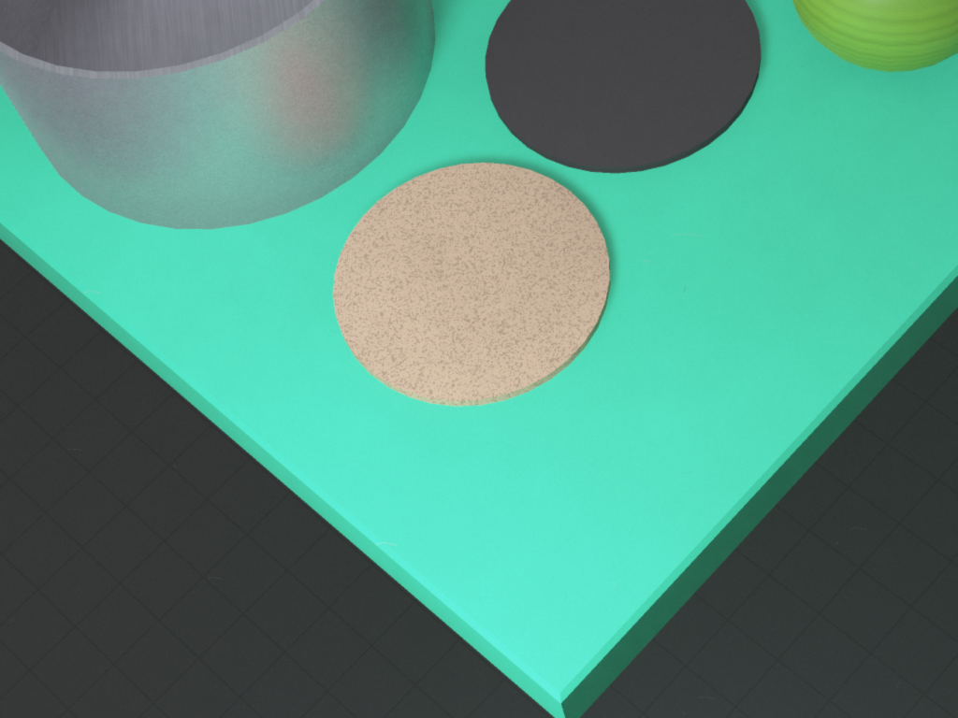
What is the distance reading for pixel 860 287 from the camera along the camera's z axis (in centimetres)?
65.5

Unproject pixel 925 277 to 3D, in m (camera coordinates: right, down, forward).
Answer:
(0.155, -0.028, 0.653)

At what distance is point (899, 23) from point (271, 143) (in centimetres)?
22.2

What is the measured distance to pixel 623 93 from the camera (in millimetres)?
705

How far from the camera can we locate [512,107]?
2.326ft

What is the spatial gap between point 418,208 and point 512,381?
0.272 ft

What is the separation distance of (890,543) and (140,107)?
972 mm

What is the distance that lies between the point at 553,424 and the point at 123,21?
0.842ft

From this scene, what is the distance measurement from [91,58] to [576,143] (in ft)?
0.66

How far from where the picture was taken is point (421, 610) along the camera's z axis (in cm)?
150.1

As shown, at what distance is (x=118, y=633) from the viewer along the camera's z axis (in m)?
1.53

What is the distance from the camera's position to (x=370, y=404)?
65.9cm

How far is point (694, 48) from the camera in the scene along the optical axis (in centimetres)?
71.1

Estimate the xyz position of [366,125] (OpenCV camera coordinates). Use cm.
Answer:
(-4.1, -8.6, 69.2)

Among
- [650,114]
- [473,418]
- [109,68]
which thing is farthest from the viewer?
[109,68]

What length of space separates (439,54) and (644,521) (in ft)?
0.70

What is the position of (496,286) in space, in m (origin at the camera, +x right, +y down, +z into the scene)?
(0.006, -0.026, 0.671)

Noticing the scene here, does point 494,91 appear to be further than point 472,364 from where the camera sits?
Yes

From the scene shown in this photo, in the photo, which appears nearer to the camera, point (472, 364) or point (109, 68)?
point (472, 364)

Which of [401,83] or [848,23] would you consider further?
[401,83]

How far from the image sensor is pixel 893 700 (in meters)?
1.41

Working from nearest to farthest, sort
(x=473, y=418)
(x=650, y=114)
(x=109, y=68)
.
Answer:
1. (x=473, y=418)
2. (x=650, y=114)
3. (x=109, y=68)

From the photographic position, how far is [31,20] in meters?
0.75
